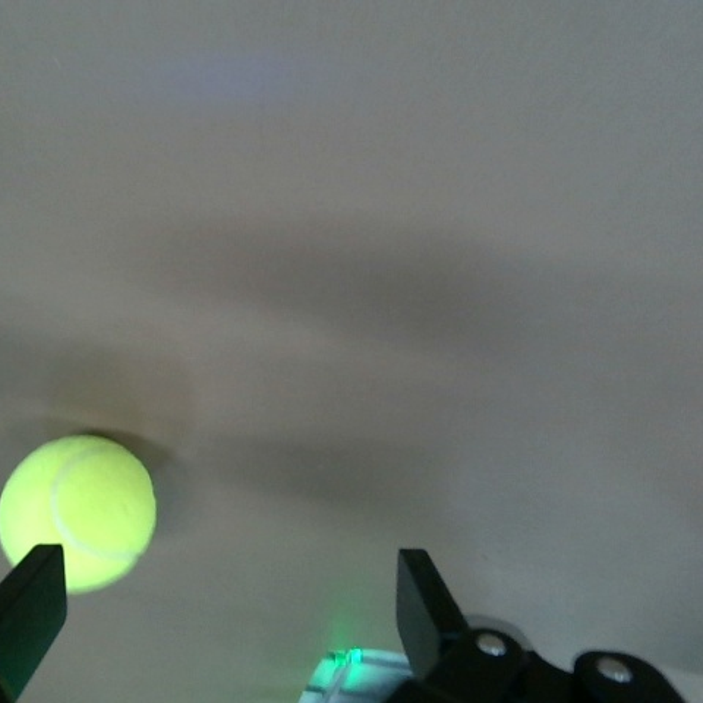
**Left/right offset of the tennis ball with respect to the end effector? Use meters. Leave out the unit. Positive means right.**
-0.070

